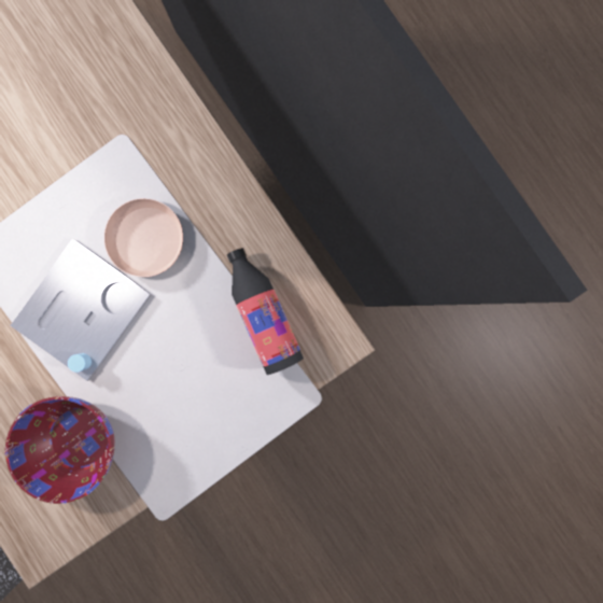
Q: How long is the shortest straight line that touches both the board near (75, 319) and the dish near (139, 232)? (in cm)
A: 0.9cm.
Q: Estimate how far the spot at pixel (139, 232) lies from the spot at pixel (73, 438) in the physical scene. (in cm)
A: 35.6cm.
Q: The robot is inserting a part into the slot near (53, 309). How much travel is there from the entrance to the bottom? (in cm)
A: 0.4cm.
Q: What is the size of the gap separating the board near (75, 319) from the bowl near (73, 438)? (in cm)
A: 3.2cm.
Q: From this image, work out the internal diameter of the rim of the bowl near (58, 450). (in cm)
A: 15.1cm.
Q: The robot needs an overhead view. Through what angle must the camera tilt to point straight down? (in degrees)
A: 1°.
